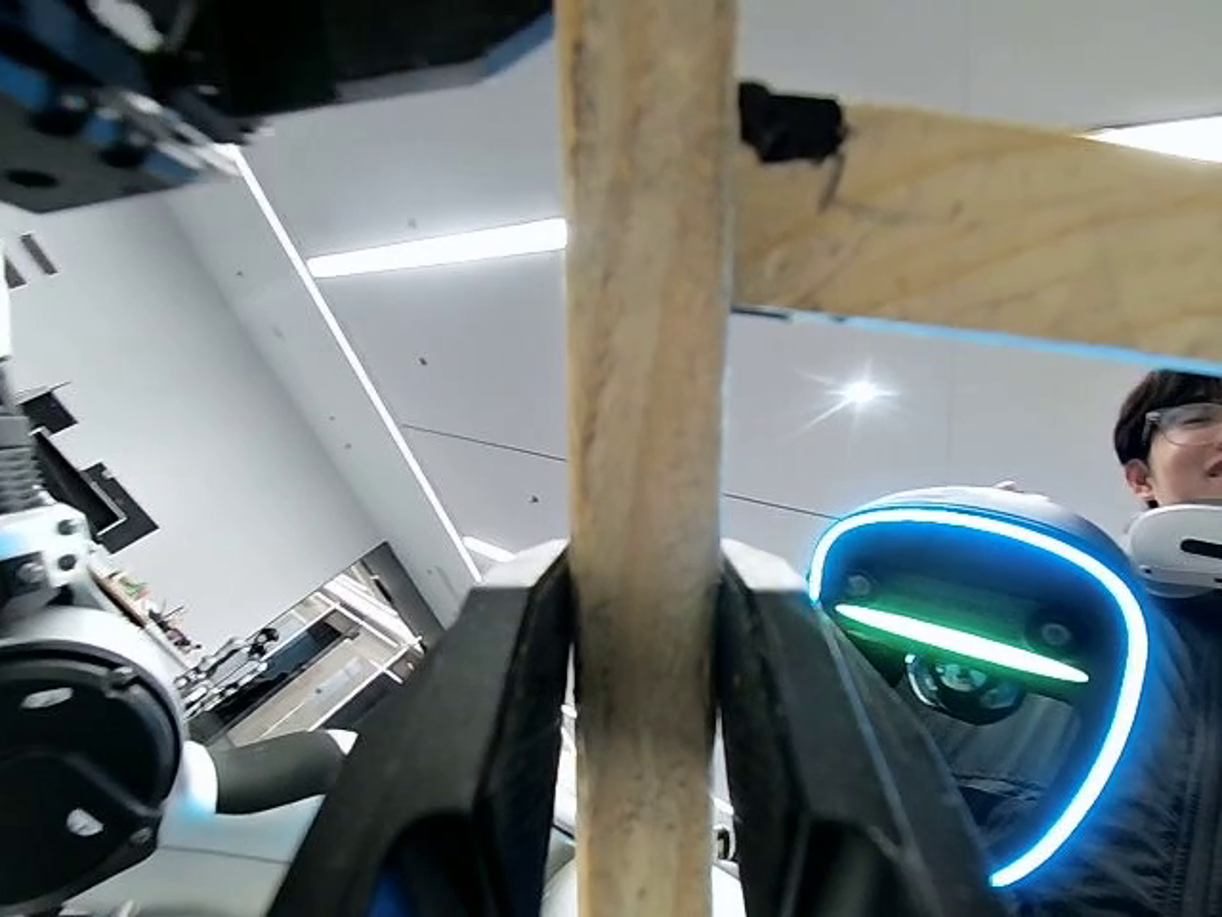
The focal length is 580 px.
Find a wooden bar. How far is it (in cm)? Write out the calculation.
Pixel: (650, 384)
Endpoints: (569, 458), (718, 458)
Size in the image = 718 - 569 = 149 px
True size ≈ 2.1 cm
Distance = focal length * true size / size in the image = 580 * 2.1 / 149 = 8.2 cm
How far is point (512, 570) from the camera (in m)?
0.084
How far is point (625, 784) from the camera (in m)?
0.089
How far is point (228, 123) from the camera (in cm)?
11.4
